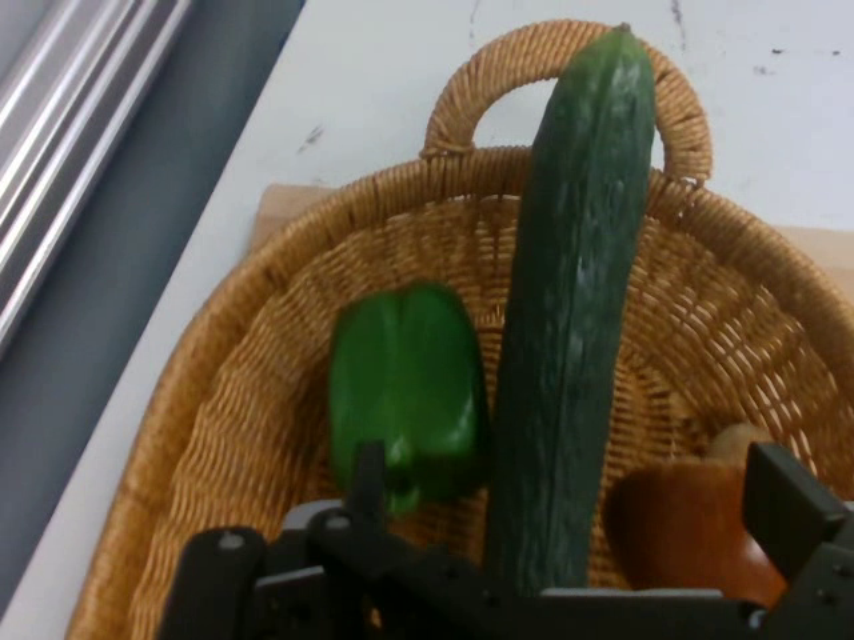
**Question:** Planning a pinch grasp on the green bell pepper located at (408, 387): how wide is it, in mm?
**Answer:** About 57 mm

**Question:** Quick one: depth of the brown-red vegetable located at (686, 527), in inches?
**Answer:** About 10.4 in

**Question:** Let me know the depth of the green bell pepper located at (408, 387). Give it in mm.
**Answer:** About 288 mm

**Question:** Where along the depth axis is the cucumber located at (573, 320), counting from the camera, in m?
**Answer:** About 0.253 m

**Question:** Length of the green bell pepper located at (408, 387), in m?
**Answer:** About 0.085 m

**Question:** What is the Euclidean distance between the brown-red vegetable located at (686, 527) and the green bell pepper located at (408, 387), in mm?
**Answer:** About 103 mm

